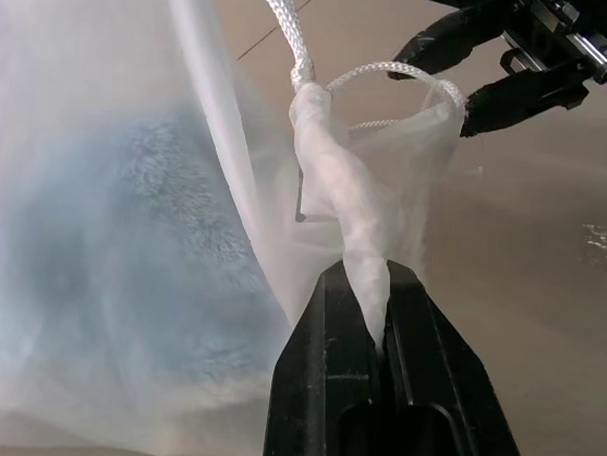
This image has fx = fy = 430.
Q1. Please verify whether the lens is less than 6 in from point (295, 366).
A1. yes

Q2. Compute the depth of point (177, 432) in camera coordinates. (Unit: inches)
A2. around 4.8 in

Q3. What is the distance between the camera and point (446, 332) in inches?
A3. around 2.5 in

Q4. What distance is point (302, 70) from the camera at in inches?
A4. around 4.3 in

